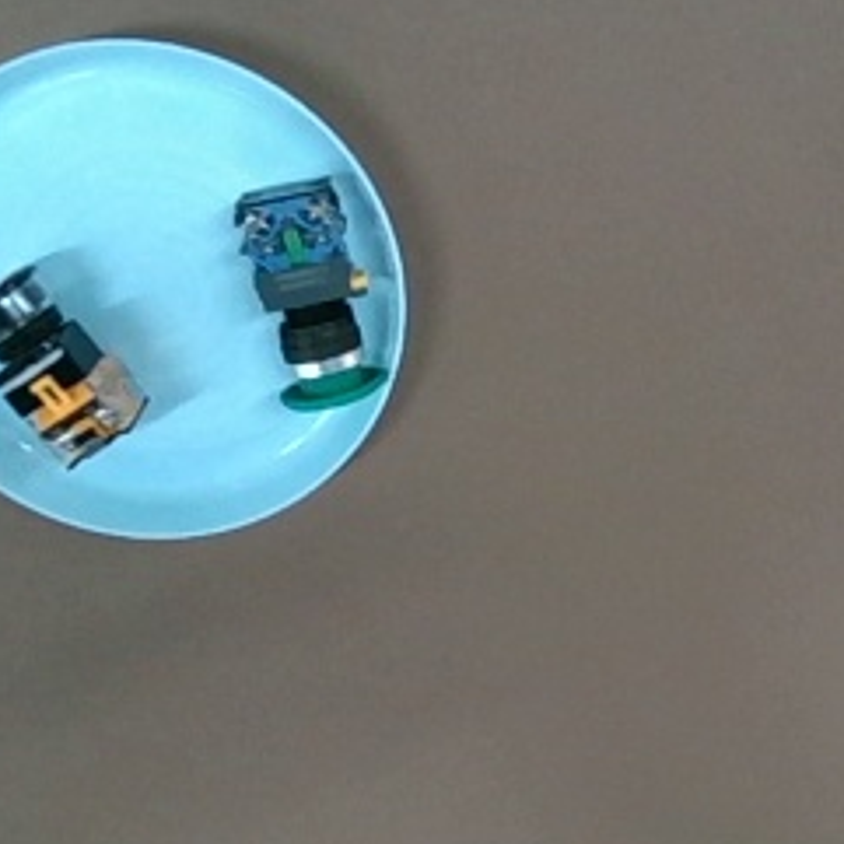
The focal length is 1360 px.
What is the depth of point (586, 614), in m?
0.569
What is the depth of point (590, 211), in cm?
50.5
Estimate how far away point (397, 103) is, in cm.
48.3
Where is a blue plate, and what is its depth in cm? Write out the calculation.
Position in the image: (89, 159)
Opposite edges: (31, 504), (247, 72)
Apparent size = sqrt((247 - 31)^2 + (504 - 72)^2) = 483 px
Real size: about 18.3 cm
Distance = focal length * real size / apparent size = 1360 * 18.3 / 483 = 51.5 cm
